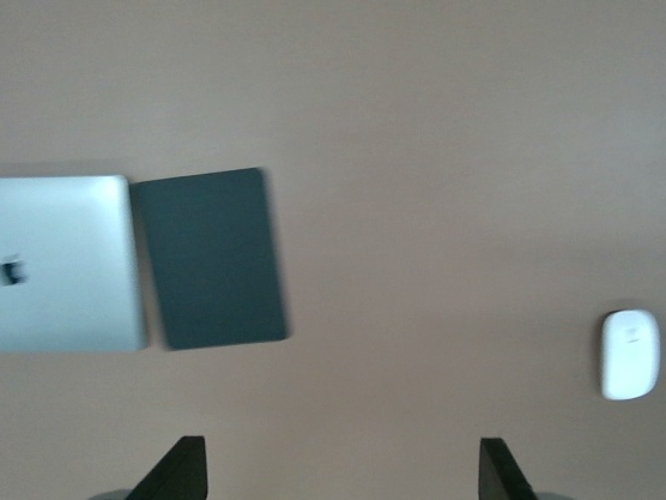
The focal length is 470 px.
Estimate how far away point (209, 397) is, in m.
0.592
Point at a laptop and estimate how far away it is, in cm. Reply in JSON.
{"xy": [60, 251], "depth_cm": 55.0}
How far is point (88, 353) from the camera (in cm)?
58.4
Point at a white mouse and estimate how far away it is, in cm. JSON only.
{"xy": [629, 330], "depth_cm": 54.4}
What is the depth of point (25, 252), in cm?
55.1
